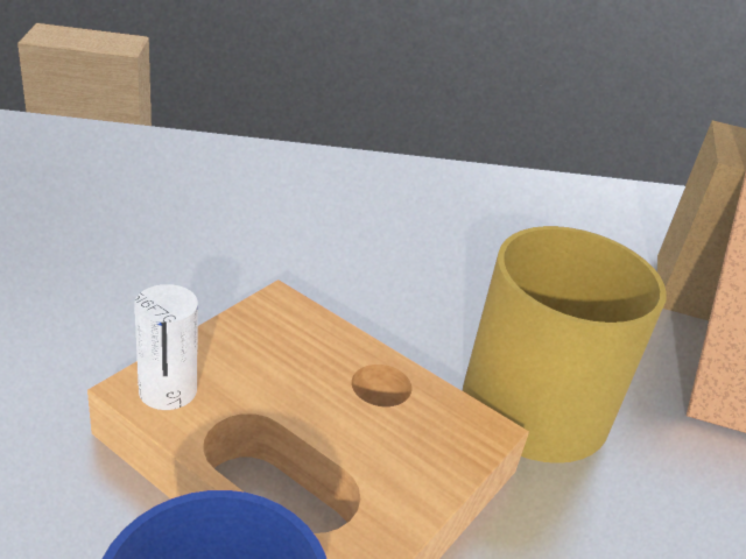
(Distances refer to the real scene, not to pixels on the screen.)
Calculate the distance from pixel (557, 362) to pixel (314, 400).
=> About 11.5 centimetres.
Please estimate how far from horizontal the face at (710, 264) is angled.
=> About 90 deg.
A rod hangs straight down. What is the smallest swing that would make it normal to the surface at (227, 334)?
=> About 0 deg.
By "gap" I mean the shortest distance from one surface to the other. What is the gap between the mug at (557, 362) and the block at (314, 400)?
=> About 0.9 centimetres.
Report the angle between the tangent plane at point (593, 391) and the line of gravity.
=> About 0 deg.
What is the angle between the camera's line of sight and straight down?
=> About 54 deg.
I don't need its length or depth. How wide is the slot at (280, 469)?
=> About 3.8 centimetres.
